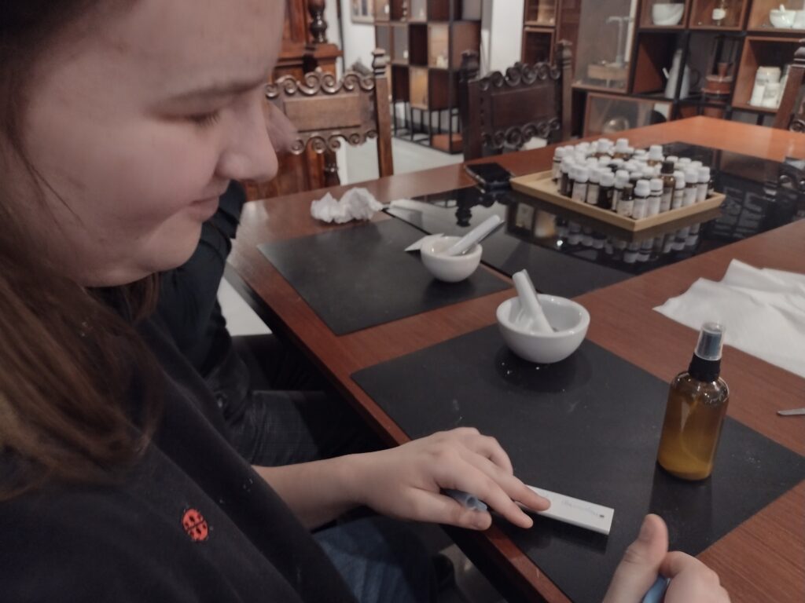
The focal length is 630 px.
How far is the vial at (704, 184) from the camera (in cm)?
124.6
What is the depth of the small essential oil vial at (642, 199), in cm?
118.1
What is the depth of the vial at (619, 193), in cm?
123.9
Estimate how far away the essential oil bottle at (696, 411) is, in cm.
56.2
